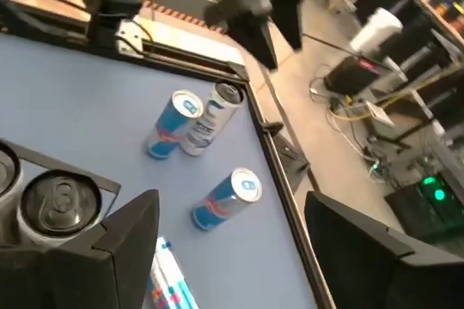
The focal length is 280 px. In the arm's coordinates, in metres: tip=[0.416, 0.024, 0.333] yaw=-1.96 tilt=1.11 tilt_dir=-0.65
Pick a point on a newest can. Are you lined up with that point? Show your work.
Newest can: pixel (224, 101)
Where the gripper would land if lowered vertically: below the image
Error right in the image ~ 0.093 m
Error up in the image ~ 0.290 m
Image right, in the arm's axes = (cos(yaw), sin(yaw)) = (cos(-1.96), sin(-1.96)) = (-0.379, -0.925)
Image up, in the arm's axes = (-sin(yaw), cos(yaw)) = (0.925, -0.379)
Move = error right * image right + error up * image up = 0.093 * (-0.379, -0.925) + 0.290 * (0.925, -0.379) = (0.233, -0.196) m
New position = tip + move = (0.416, 0.024) + (0.233, -0.196) = (0.649, -0.172) m
Distance to move = sqrt(0.233**2 + (-0.196)**2) = 0.304 m
Lined up (within 0.02 m)? 0.304 >= 0.02, so no
